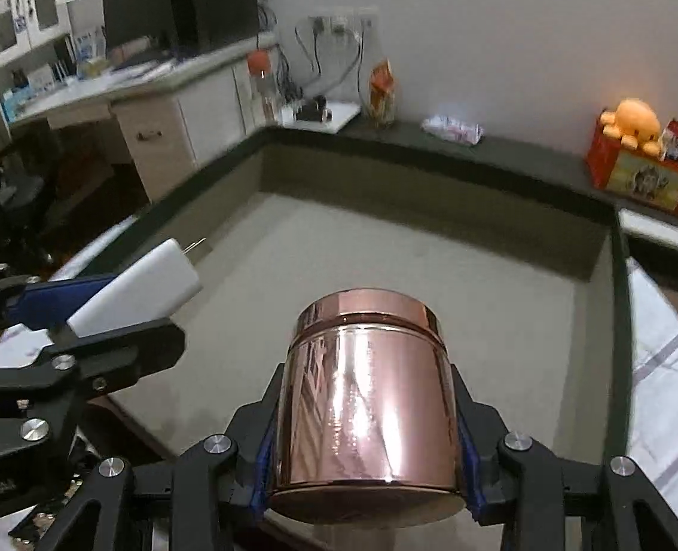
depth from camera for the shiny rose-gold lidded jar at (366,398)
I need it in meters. Looks like 0.078 m.
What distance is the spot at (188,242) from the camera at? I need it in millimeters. Roughly 251 mm from the viewpoint.
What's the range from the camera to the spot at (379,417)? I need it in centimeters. Approximately 7.4 cm.
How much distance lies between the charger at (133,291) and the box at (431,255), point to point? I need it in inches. I get 7.3 in.
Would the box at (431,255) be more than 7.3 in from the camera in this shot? Yes.
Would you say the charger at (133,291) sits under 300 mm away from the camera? Yes.
